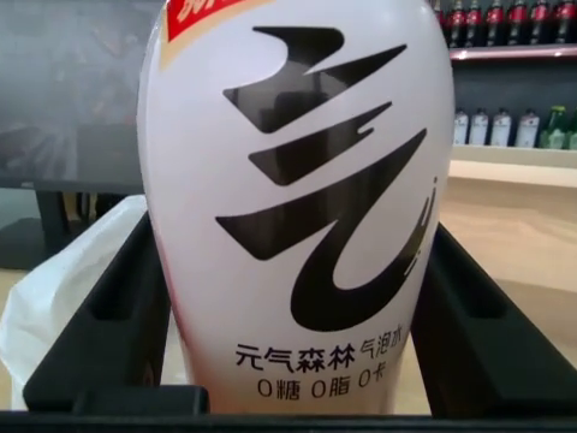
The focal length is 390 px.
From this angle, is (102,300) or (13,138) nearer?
(102,300)

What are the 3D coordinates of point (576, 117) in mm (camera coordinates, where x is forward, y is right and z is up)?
(1794, 1238, 430)

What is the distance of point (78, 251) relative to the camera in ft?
0.902

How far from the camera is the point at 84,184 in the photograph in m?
0.557

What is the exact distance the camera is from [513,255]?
1.814 ft

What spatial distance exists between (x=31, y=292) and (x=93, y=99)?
0.396m

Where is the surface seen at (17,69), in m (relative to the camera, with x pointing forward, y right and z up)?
(0.558, -0.412, 0.224)

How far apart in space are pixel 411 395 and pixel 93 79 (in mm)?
560

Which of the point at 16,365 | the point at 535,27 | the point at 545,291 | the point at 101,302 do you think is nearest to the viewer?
the point at 101,302

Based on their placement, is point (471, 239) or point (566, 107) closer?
point (471, 239)

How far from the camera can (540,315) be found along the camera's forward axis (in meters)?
0.480

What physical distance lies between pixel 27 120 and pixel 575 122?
2.060 metres

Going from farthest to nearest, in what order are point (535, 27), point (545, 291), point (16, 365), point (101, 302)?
point (535, 27) → point (545, 291) → point (16, 365) → point (101, 302)

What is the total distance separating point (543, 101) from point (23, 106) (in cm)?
210.1

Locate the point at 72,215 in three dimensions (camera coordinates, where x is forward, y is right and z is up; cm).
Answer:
(67.3, -38.9, 0.1)

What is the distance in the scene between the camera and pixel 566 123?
183.0cm

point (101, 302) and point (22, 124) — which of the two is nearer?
point (101, 302)

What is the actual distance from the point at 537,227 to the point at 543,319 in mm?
123

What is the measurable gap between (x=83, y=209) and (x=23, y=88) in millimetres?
228

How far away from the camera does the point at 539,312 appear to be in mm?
485

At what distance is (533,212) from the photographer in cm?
52.8

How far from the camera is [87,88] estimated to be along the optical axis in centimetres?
54.6

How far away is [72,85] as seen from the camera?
54.9 centimetres
